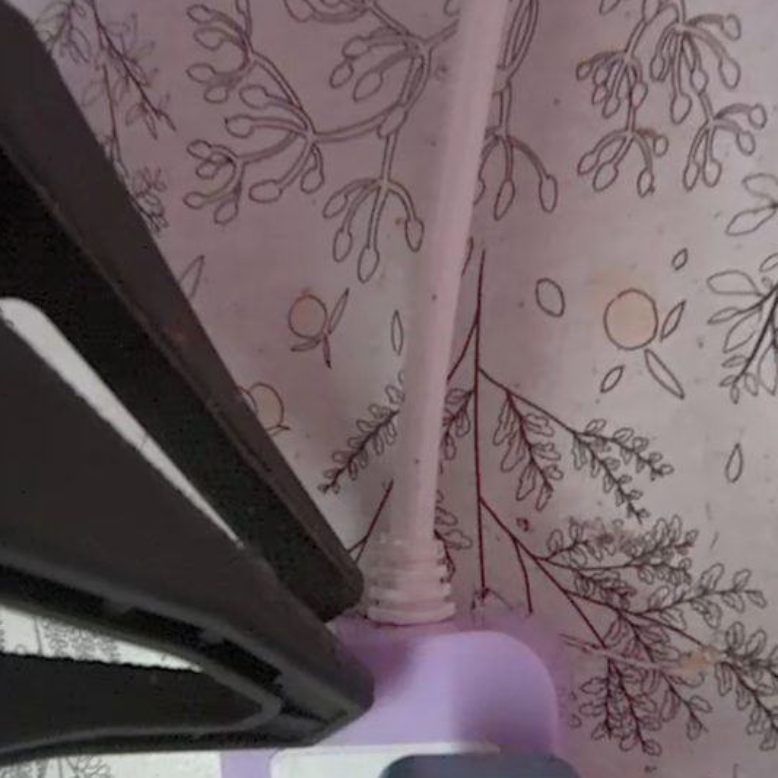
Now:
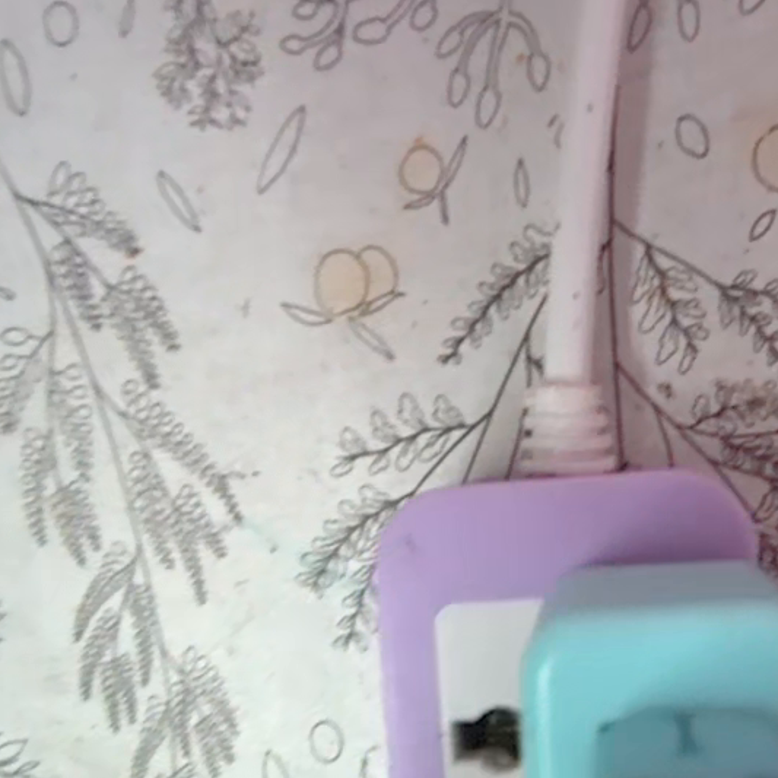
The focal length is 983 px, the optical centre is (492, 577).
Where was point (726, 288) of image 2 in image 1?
[578, 434]
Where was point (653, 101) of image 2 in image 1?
[514, 264]
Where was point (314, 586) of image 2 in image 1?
hidden
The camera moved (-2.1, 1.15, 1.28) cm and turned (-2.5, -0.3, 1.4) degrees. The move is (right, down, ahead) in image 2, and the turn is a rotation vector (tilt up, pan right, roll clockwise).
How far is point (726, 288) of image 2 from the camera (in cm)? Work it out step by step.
Match in image 1: (578, 434)
Lens distortion: small, but non-square pixels can throw off triangulation
Depth by eye ≈ 14.9 cm
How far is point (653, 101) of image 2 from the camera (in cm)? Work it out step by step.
Match in image 1: (514, 264)
Lens distortion: small, but non-square pixels can throw off triangulation
Depth by eye ≈ 14.8 cm
